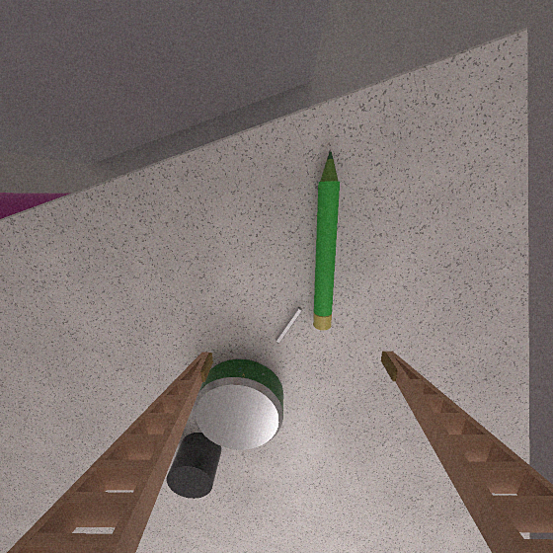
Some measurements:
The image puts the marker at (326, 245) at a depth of 0.196 m.
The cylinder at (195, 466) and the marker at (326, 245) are 0.251 m apart.
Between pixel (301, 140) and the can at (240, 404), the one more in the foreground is pixel (301, 140).
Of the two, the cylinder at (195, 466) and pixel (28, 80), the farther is pixel (28, 80).
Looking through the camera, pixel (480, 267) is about 0.212 m away.
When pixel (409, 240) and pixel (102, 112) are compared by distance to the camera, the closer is pixel (409, 240).
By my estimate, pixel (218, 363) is 0.248 m from the camera.
